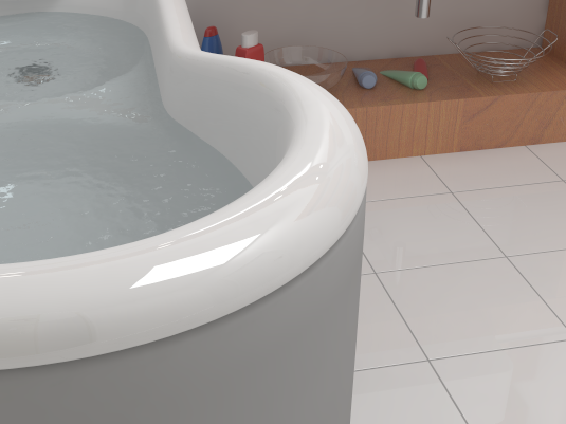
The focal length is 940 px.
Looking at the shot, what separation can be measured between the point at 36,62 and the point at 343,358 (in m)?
1.17

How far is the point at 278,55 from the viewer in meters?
2.78

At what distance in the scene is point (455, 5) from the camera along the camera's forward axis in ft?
9.65

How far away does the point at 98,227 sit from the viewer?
4.93 feet

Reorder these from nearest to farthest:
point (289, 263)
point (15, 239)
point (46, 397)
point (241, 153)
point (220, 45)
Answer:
point (46, 397), point (289, 263), point (15, 239), point (241, 153), point (220, 45)

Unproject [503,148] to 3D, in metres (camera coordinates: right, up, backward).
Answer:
(0.65, 0.19, -2.80)

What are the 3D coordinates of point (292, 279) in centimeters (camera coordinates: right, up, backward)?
(1, -8, -114)

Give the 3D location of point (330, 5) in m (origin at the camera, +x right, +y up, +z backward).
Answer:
(0.14, 0.62, -2.84)

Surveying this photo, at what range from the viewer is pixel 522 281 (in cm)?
218

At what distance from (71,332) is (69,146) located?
0.85 metres

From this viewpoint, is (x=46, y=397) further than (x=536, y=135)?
No

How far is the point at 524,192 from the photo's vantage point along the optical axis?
2562 mm

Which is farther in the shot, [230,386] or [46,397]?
[230,386]

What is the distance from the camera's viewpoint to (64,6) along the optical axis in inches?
98.0

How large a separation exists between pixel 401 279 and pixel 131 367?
1.25m

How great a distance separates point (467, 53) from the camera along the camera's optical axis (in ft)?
9.90

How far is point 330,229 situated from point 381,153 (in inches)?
61.6

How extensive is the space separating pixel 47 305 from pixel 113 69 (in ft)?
4.06

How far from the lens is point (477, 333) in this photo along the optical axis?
2005mm

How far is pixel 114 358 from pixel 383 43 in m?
2.11

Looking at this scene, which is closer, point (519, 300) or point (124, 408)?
point (124, 408)

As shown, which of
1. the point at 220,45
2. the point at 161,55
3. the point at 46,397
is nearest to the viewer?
the point at 46,397

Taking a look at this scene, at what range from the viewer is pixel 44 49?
7.31 feet
